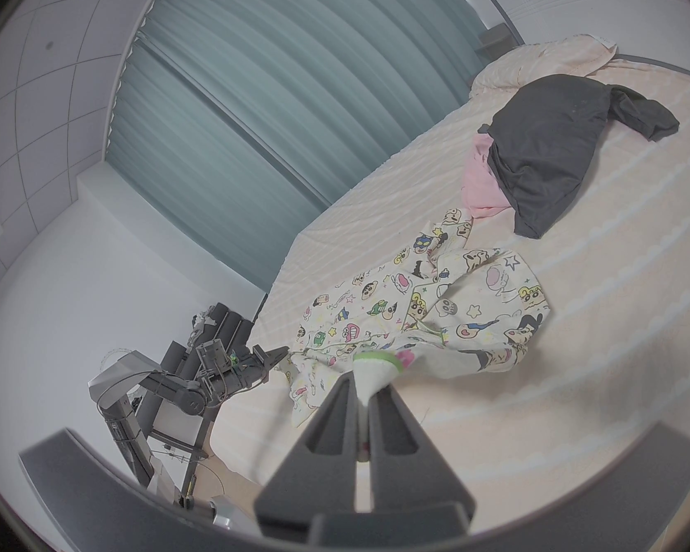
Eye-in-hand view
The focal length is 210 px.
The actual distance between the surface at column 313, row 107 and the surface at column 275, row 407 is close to 162.8 cm.
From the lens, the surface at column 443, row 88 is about 96.8 cm away.
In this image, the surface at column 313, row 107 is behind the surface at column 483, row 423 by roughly 99.0 cm.
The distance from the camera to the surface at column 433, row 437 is 22.4 cm.
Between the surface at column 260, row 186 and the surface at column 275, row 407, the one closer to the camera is the surface at column 275, row 407.
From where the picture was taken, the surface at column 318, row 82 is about 106.2 cm away.
